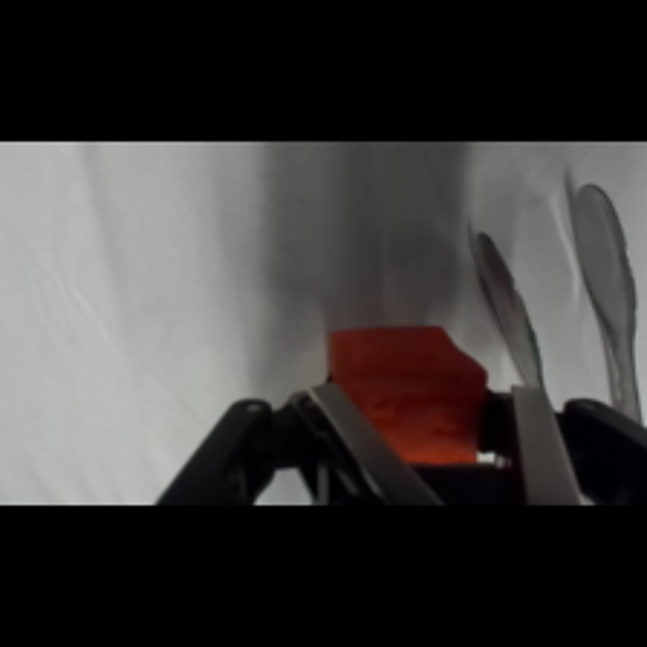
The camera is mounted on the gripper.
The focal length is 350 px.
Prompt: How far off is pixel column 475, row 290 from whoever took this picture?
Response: 19.7 cm

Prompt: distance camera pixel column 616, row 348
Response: 20.5 cm

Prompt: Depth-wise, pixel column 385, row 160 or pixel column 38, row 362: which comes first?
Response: pixel column 385, row 160

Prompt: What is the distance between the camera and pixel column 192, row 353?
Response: 20.5 cm

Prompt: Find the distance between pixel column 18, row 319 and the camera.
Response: 19.9 cm

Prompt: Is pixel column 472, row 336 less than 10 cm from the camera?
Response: no

